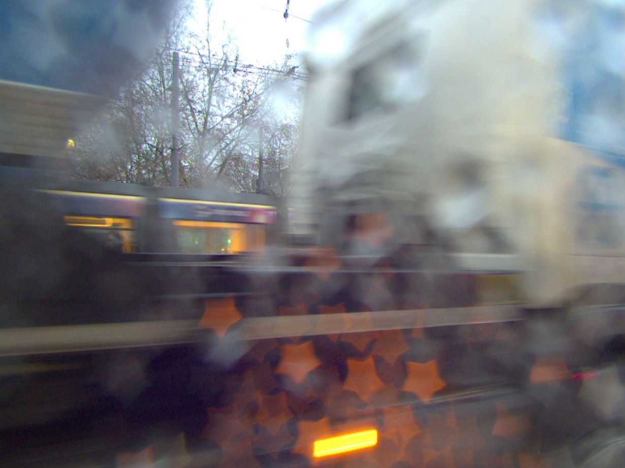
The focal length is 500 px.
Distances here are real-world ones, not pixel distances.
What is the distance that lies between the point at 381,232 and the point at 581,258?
0.80 metres

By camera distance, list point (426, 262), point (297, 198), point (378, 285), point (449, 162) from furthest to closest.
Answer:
point (297, 198) > point (378, 285) > point (426, 262) > point (449, 162)

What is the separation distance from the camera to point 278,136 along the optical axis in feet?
10.5

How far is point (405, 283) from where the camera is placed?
2.13 meters

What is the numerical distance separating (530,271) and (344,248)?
91 centimetres

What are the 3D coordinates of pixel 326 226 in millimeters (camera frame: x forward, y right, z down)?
(2395, 74, -32)

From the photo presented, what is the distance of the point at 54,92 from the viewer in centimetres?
289

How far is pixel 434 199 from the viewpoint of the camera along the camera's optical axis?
195 cm

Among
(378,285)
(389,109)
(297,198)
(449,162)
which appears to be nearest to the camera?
(449,162)

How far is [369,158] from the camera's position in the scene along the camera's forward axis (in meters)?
2.31

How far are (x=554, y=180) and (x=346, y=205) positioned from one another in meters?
0.96

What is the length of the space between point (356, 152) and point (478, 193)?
2.80 feet

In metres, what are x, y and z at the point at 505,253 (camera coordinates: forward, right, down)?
(1.63, 0.65, 0.06)

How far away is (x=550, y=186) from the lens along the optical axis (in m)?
1.68

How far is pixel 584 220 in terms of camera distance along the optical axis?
74.5 inches

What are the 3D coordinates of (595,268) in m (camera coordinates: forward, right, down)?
(1.90, 1.12, 0.13)

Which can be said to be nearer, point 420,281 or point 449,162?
point 449,162

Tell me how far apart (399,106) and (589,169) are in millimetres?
788

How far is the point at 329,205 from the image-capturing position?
2363mm

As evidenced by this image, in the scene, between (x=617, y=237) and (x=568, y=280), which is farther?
(x=617, y=237)

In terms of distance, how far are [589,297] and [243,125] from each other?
102 inches

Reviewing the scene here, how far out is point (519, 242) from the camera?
1.58 metres

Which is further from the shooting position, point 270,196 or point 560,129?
point 270,196
